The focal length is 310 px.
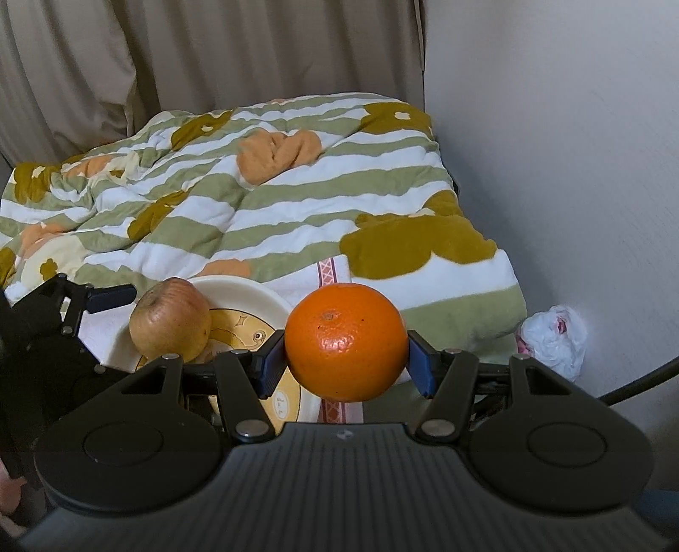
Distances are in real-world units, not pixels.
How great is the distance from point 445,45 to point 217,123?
0.82 meters

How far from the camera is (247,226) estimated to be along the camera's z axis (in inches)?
25.33

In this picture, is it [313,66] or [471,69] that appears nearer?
[471,69]

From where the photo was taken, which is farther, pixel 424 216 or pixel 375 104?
pixel 375 104

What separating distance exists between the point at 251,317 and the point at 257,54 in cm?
116.0

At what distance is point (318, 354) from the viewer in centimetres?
11.5

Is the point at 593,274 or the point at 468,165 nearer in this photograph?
the point at 593,274

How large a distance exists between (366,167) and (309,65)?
2.338ft

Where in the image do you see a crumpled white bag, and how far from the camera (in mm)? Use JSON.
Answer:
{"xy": [552, 336], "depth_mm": 493}

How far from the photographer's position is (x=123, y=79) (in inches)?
32.92

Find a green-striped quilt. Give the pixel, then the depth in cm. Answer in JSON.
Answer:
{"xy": [255, 204], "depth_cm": 69.0}

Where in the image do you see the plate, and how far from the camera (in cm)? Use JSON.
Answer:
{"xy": [251, 295], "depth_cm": 26.1}

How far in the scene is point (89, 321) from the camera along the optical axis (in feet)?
0.95

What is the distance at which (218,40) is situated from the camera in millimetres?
938

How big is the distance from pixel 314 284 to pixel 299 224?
30.9 centimetres

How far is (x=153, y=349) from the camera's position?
202mm

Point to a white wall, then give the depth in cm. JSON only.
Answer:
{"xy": [573, 149], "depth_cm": 42.4}

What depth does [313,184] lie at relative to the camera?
0.70 metres

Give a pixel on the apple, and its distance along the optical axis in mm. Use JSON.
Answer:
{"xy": [170, 325], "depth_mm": 204}

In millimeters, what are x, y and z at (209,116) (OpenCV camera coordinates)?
(-504, -543, 1028)

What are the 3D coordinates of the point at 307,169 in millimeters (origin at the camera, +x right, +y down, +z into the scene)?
(-88, -220, 738)

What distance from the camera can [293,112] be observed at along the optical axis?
0.97 meters
